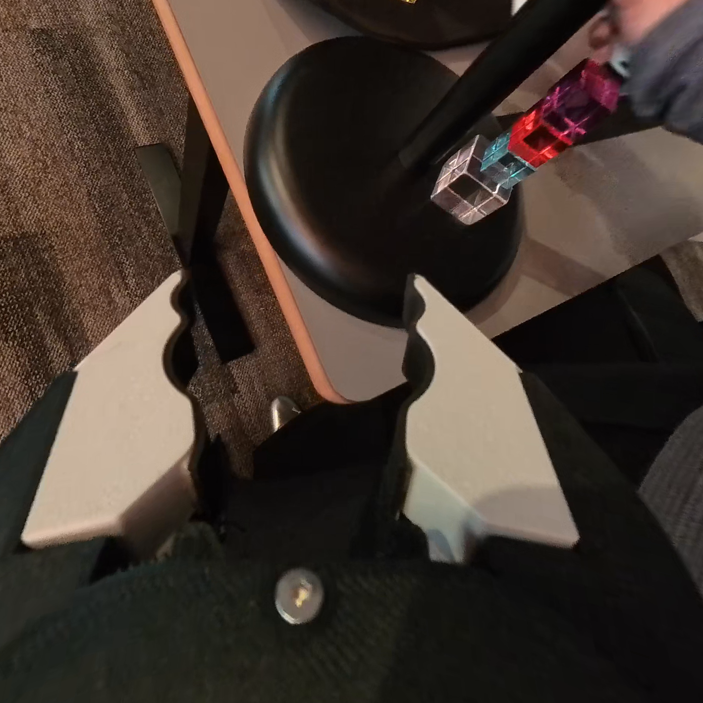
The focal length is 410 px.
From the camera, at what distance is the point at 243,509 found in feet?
1.250

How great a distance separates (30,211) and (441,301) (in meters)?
1.027

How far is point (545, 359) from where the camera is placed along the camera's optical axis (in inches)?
17.40

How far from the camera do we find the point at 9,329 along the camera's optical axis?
2.439 ft

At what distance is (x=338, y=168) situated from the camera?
27.7 cm

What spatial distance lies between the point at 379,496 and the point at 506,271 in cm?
20.3

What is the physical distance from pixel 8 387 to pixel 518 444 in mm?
961

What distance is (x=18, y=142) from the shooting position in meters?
0.791

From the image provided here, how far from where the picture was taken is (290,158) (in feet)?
0.861

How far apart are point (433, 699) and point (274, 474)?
2.654ft

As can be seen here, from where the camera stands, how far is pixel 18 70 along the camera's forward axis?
80.9 centimetres

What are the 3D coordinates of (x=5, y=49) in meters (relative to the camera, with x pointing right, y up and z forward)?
(-0.809, 0.705, 0.802)

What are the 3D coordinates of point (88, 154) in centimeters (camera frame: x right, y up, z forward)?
(-62.1, 46.3, 85.2)

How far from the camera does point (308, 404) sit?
1005 millimetres

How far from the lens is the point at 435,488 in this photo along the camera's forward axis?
72 mm

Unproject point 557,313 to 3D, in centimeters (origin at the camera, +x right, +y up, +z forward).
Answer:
(20.3, 4.1, 43.4)

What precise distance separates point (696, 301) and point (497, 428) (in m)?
2.208
